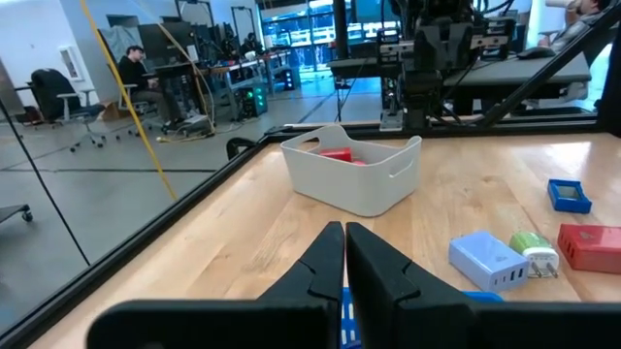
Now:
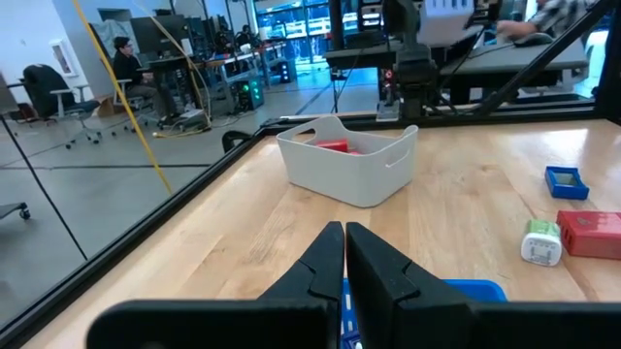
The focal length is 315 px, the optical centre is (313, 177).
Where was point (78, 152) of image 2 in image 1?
[82, 155]
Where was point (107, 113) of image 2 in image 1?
[112, 117]
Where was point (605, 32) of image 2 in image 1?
[610, 45]
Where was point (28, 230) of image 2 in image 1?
[30, 232]
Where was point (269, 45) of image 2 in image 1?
[273, 52]
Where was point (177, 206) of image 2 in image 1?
[181, 211]
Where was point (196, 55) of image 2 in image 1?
[201, 62]
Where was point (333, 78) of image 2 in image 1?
[337, 86]
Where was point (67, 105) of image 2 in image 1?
[73, 108]
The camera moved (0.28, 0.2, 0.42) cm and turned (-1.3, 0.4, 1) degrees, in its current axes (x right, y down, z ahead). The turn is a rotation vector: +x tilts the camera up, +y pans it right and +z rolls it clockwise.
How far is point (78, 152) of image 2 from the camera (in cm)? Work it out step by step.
Same point in image 1: (82, 155)
Lens distortion: small
With the camera's turn undone = (82, 155) rotated by (1.3, -0.4, -1) degrees = (78, 152)
Parallax in x = 78 - 78 = 0 px, too small to triangulate
Depth by eye ≈ 421.0 cm
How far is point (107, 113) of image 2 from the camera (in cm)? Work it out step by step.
Same point in image 1: (112, 117)
Lens distortion: small
With the camera's turn undone = (112, 117) rotated by (1.3, -0.4, -1) degrees = (107, 113)
Parallax in x = 107 - 107 = 0 px, too small to triangulate
Depth by eye ≈ 532.3 cm
